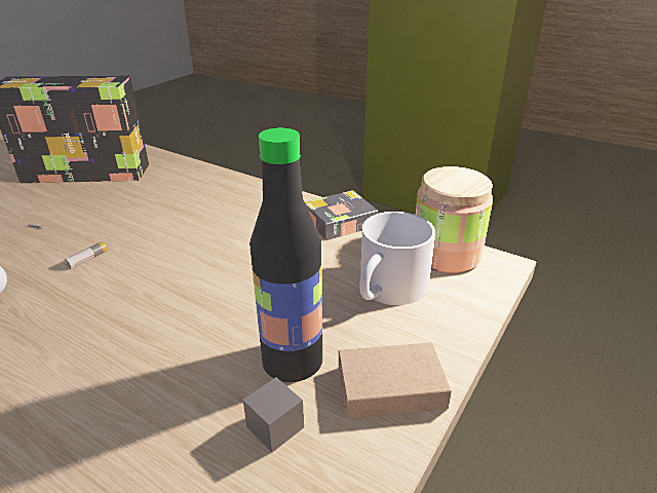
Question: For my depth test, please say which of the box at (70, 127) and the spot at pixel (228, 337) is the farther object.
Answer: The box at (70, 127).

Question: camera to the jar at (456, 216) distance pls
Answer: 57.2cm.

Question: Seen from the camera, which is farther off, the mug at (395, 264) or the spot at pixel (567, 298)?
Answer: The spot at pixel (567, 298).

Question: For this image, is the camera closer to the spot at pixel (66, 447) or not, when compared with the spot at pixel (373, 194)? (Y/N)
Answer: Y.

Question: Estimate depth: the spot at pixel (356, 227).
Answer: 70.0cm.

Question: Give the depth of the spot at pixel (472, 259) relative to the camera.
Answer: 61.0cm.

Question: For the log: distance between the spot at pixel (567, 298) and the mug at (395, 264)?
Answer: 164.4cm.

Question: How far is the spot at pixel (457, 270) from me, looking through this camera?
Answer: 61.2cm.

